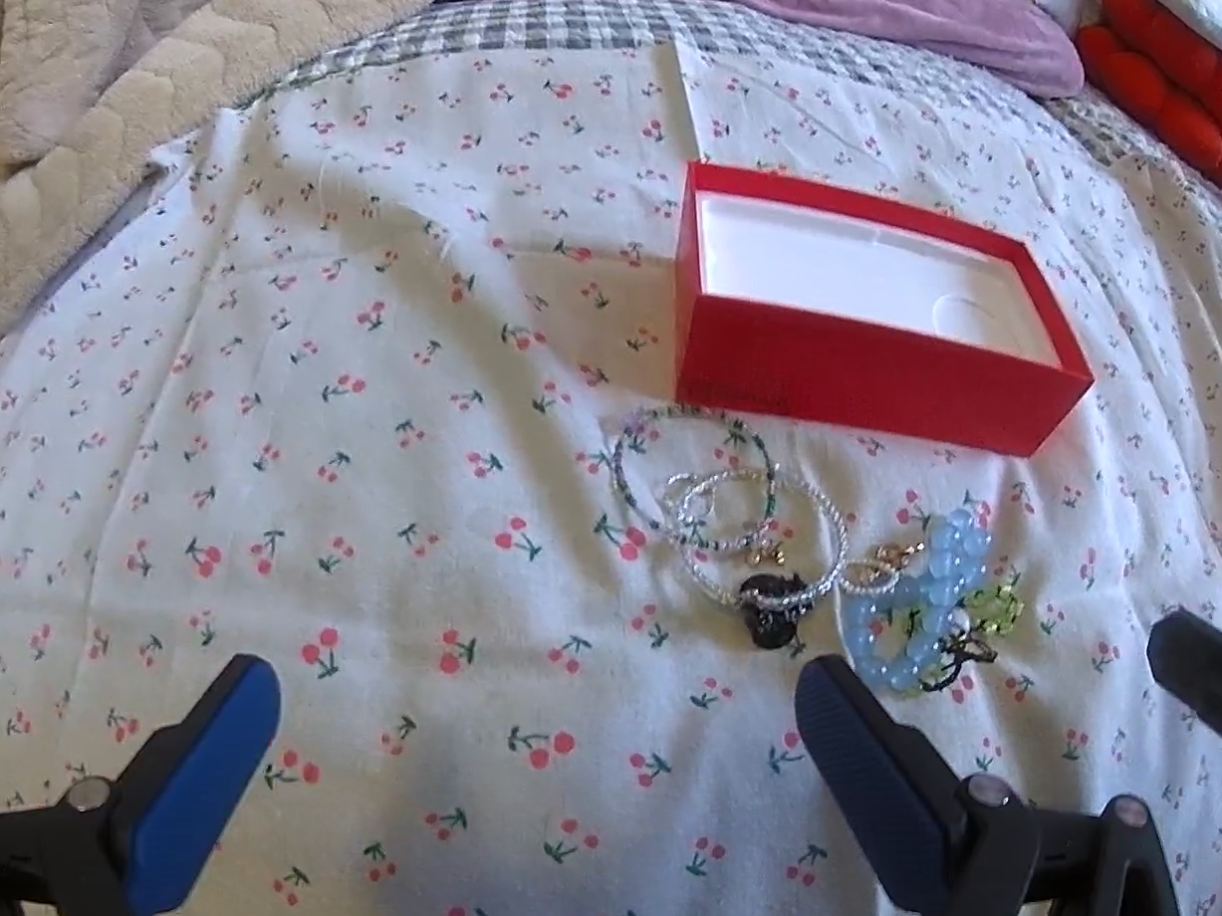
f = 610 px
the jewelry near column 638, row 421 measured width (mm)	61
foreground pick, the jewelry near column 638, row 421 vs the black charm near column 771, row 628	black charm
